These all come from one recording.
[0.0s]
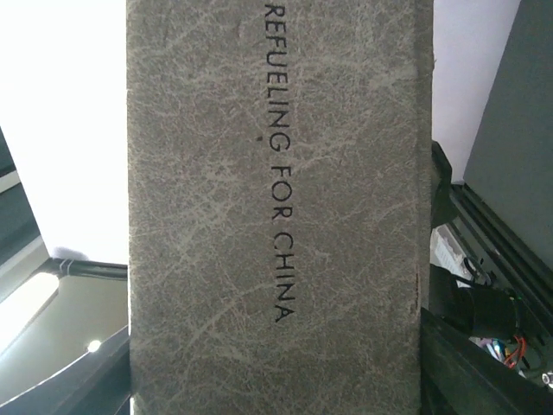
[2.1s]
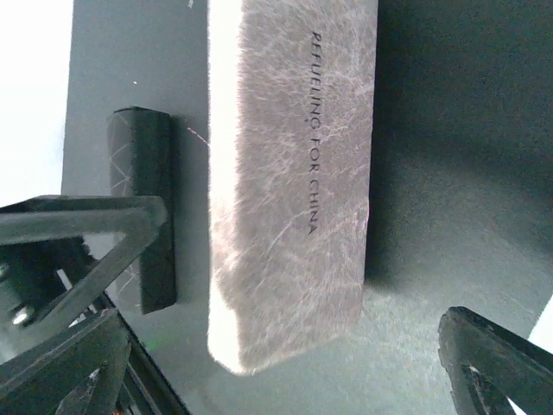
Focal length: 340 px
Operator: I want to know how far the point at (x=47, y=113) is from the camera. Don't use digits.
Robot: fifty centimetres
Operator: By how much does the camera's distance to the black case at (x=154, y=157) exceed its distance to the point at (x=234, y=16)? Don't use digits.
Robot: seventeen centimetres
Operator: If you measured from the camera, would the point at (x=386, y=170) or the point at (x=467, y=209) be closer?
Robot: the point at (x=467, y=209)
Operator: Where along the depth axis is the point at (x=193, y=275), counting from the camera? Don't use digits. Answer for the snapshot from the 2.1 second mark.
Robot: twenty-seven centimetres
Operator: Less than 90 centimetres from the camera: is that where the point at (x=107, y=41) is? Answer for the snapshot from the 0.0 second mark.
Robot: yes
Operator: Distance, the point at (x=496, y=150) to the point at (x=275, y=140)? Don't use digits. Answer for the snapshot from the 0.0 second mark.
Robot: fifty-eight centimetres
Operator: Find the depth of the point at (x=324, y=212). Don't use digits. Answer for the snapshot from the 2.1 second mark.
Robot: twelve centimetres
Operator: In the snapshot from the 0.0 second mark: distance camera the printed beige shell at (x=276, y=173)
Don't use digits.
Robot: six centimetres
